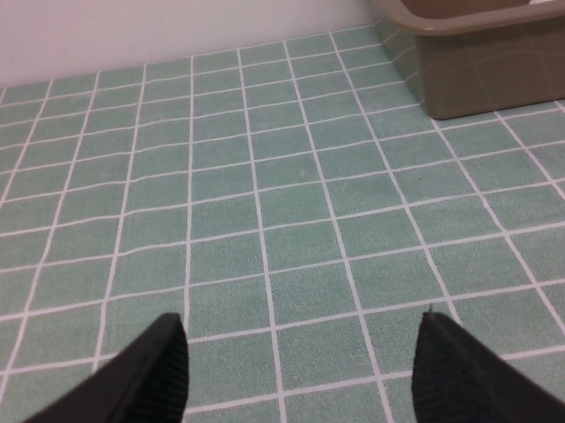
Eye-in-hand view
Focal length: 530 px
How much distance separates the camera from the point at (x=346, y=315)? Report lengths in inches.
~11.6 in
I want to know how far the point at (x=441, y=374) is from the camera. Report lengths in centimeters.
~10.0 cm
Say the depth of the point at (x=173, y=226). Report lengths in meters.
~0.368 m
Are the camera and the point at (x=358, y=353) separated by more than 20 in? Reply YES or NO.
NO
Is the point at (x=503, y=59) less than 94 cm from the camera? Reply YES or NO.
YES
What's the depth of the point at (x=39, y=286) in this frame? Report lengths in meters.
~0.340 m
